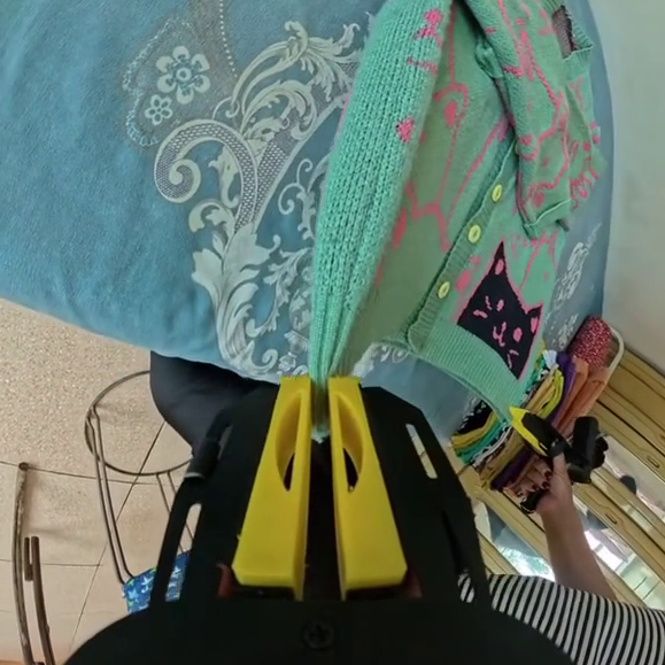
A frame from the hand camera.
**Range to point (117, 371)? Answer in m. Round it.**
0.79 metres

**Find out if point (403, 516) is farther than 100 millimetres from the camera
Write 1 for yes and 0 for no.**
0

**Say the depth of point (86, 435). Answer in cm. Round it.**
79 centimetres

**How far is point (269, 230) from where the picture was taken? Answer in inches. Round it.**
11 inches

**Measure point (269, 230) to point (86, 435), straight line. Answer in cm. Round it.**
96 centimetres

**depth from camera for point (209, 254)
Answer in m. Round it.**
0.25 metres

